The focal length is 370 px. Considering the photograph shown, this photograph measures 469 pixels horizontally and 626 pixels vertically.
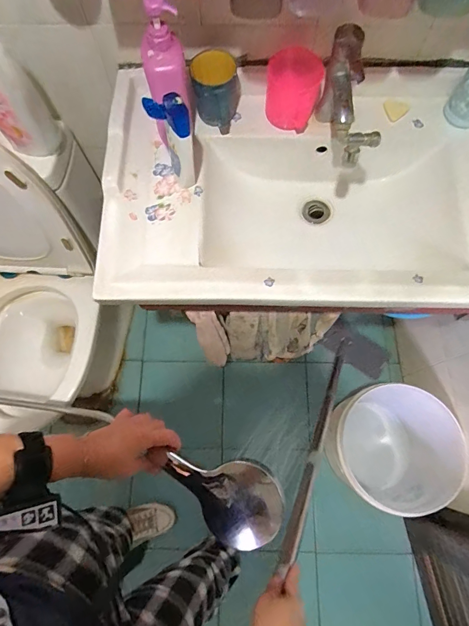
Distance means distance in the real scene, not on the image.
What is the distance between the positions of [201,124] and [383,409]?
0.994 metres

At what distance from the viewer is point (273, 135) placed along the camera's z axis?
0.726 metres

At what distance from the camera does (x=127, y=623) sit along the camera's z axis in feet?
1.811

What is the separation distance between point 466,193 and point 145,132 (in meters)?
0.604

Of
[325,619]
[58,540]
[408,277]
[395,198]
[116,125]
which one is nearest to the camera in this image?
[58,540]

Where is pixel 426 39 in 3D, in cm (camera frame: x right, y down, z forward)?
(34.5, -49.0, 66.7)

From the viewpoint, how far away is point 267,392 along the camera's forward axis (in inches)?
49.23

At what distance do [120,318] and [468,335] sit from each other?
0.978m

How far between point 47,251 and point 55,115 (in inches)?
11.95

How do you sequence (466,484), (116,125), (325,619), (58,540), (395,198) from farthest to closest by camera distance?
(325,619) > (466,484) > (395,198) > (116,125) > (58,540)

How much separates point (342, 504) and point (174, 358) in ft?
2.364

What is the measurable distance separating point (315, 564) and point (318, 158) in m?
1.150

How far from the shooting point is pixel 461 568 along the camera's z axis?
2.698 ft

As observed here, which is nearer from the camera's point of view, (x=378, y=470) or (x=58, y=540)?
(x=58, y=540)

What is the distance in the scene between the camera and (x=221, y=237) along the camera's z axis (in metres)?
0.804

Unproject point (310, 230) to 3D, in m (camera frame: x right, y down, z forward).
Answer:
(0.164, -0.179, 0.802)

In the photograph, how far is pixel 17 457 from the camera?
386mm

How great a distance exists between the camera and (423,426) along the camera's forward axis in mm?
1074

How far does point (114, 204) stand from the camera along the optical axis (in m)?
0.645

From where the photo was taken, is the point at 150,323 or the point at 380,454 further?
the point at 150,323

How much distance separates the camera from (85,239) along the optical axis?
0.870 m

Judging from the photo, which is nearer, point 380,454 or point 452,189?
point 452,189

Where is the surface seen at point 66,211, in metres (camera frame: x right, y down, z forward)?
(-0.365, -0.220, 0.806)
